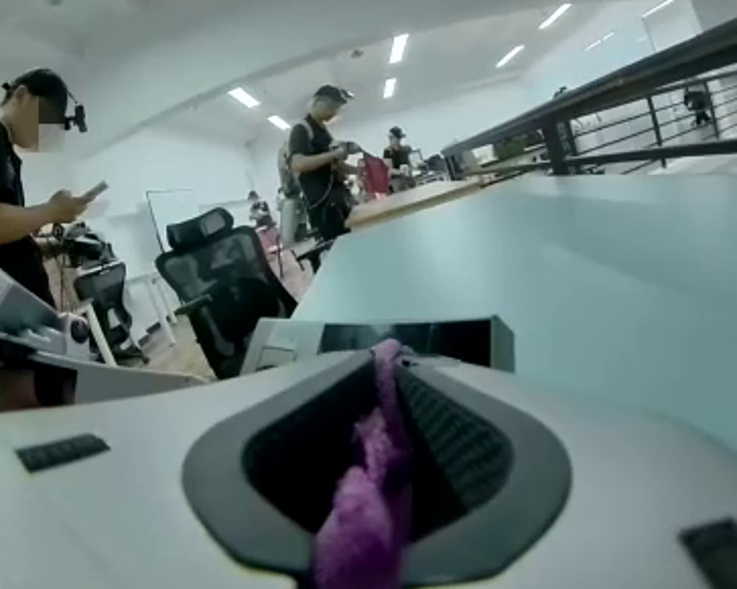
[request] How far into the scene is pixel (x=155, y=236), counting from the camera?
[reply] 144.8 in or so.
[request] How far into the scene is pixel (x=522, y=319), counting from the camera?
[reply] 11.6 in or so.
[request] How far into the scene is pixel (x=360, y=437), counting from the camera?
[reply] 4.7 in or so.
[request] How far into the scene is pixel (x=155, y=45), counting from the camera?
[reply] 75.0 in or so.
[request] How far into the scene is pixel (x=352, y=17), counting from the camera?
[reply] 74.6 in or so.
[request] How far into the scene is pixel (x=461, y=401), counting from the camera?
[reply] 3.5 in or so.
